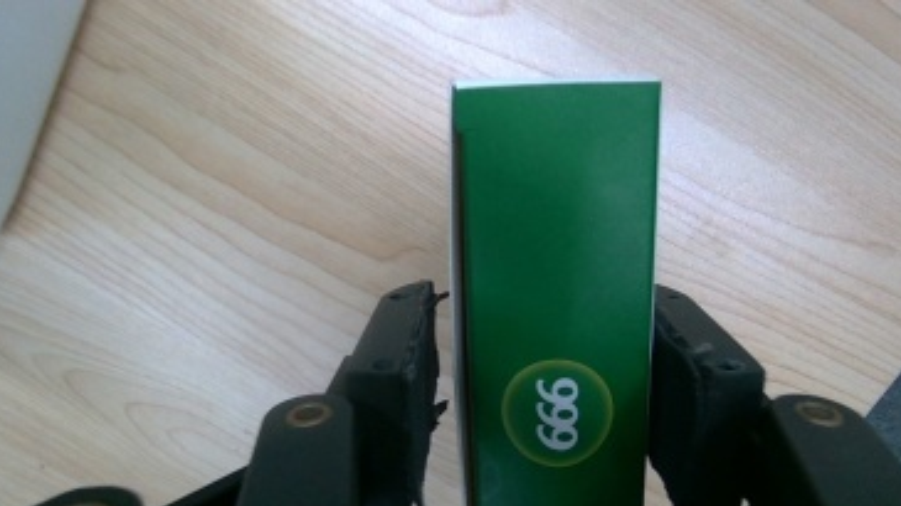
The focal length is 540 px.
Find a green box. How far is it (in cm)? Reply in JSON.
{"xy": [556, 141], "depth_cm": 7.5}
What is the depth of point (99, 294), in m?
0.225
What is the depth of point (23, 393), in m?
0.236
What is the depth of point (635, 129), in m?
0.075
